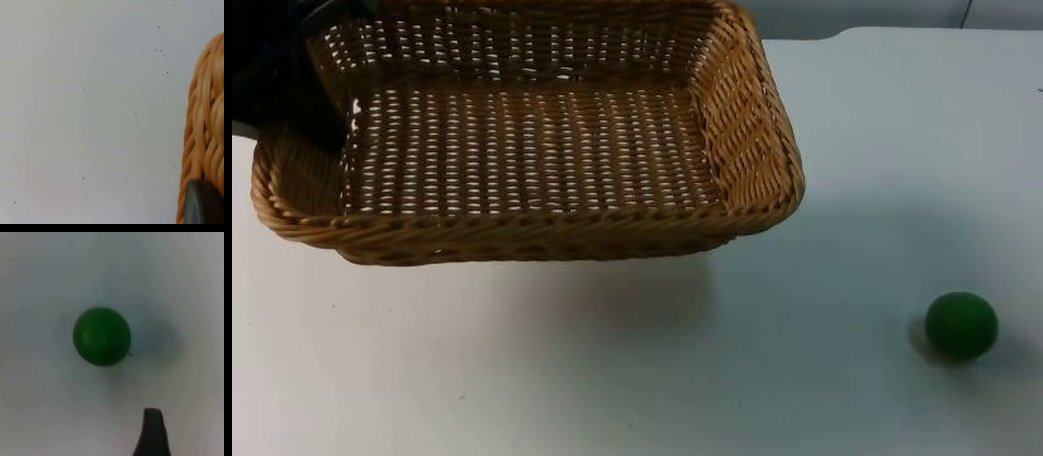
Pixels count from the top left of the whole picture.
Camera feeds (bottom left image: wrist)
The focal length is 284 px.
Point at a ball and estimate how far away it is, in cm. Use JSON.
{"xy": [102, 336], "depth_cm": 20.2}
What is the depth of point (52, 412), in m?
0.25
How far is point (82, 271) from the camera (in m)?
0.24
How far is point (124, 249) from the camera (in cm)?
23.7
